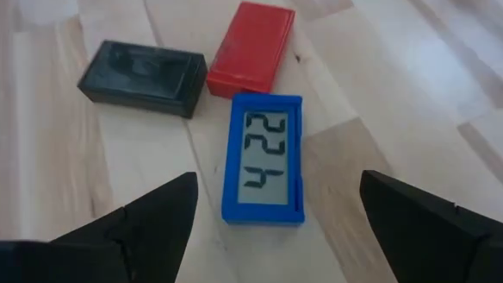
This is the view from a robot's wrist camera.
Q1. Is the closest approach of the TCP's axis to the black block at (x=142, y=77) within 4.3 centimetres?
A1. No.

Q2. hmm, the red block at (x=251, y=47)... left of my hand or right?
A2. Left.

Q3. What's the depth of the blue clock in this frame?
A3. 13.2 centimetres.

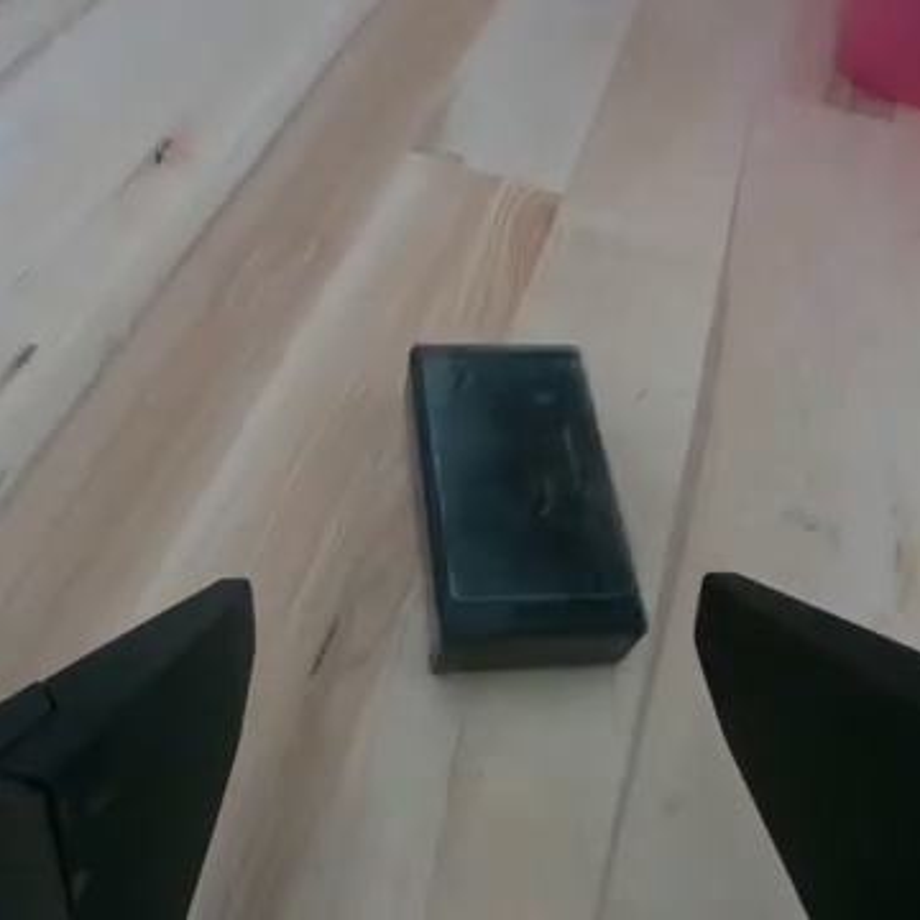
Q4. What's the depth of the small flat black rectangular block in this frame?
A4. 14.7 centimetres.

